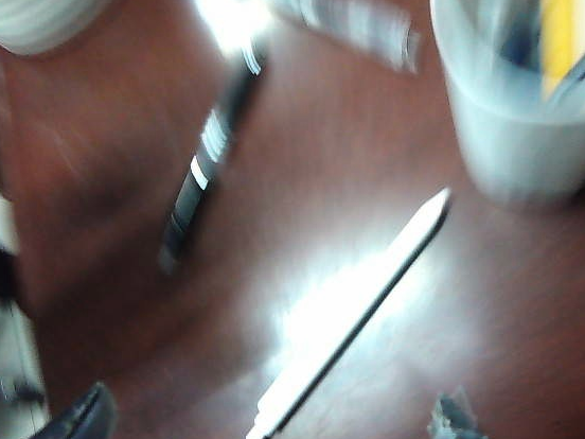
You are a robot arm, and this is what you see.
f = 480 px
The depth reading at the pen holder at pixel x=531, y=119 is 5.6 in.
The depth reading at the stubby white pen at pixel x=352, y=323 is 8.8 in.
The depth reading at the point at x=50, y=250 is 12.6 in.
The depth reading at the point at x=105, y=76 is 13.4 in.
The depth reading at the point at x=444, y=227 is 8.6 in.
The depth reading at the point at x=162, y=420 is 10.0 in.
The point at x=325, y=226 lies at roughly 9.5 in from the camera.
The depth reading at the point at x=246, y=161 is 10.7 in.
